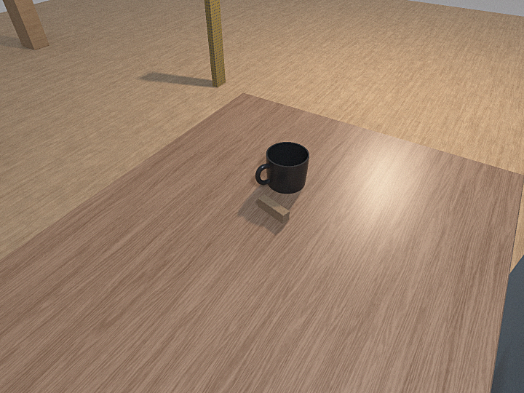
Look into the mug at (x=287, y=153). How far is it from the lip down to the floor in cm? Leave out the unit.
6.6
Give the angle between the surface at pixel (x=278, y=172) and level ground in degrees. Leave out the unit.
89
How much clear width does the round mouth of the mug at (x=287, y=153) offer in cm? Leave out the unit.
7.8
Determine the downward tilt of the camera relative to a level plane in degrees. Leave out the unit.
42
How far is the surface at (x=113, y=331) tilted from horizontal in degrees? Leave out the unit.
0
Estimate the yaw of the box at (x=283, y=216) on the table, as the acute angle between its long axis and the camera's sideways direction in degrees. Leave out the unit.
46
